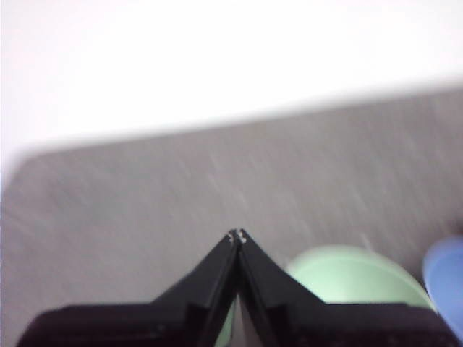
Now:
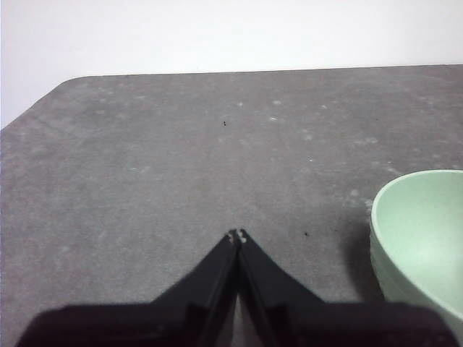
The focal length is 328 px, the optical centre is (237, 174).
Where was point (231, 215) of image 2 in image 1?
hidden
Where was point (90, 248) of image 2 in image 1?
hidden
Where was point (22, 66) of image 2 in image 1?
out of view
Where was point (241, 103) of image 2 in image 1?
[182, 162]
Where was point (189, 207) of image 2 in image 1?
[150, 283]
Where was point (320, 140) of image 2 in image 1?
[250, 196]
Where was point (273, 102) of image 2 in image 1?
[210, 157]
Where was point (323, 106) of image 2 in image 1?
[252, 157]
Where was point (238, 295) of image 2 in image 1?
on the gripper
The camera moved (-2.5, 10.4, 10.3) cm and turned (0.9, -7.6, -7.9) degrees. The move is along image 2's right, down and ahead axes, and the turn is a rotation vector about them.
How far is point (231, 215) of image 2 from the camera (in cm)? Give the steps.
Match in image 1: hidden, so can't triangulate
Depth ≈ 33.1 cm
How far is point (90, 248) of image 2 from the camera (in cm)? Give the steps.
Match in image 1: hidden, so can't triangulate
Depth ≈ 29.7 cm
